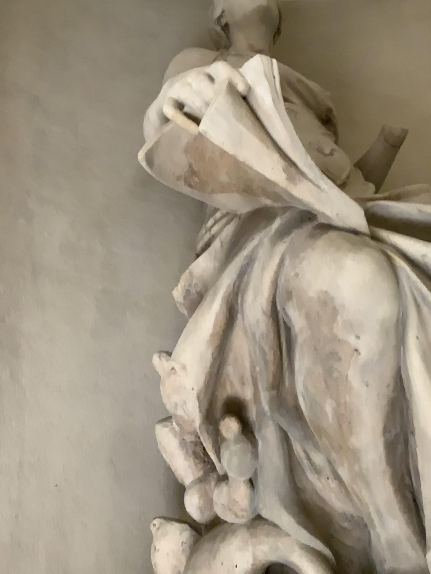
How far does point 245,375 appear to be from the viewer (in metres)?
1.45

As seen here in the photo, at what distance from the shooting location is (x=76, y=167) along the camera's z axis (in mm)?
2292

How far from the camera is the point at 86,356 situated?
1963 millimetres

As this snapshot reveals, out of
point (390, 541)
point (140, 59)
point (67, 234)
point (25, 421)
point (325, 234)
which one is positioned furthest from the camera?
point (140, 59)

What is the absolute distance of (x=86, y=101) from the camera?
8.16 feet

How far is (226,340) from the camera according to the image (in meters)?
1.43

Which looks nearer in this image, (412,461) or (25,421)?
(412,461)

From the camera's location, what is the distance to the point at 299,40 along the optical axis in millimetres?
3393

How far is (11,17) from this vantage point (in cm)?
232

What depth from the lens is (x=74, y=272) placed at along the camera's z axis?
6.81ft

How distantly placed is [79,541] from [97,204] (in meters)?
1.37

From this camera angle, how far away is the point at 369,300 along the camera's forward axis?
1093 millimetres

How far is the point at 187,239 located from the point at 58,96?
2.96ft

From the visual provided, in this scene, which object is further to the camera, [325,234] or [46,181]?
[46,181]

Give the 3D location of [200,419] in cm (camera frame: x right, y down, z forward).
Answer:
(-4, 36, 136)

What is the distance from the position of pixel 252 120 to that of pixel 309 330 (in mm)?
504

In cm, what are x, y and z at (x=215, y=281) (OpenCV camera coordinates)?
(0, -2, 152)

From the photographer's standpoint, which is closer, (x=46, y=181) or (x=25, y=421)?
(x=25, y=421)

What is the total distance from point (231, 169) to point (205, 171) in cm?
8

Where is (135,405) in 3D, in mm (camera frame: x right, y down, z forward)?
(-319, 473, 2013)

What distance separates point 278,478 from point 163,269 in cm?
123

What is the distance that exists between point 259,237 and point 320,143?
0.85 meters

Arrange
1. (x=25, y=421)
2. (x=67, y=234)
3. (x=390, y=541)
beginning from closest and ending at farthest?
1. (x=390, y=541)
2. (x=25, y=421)
3. (x=67, y=234)
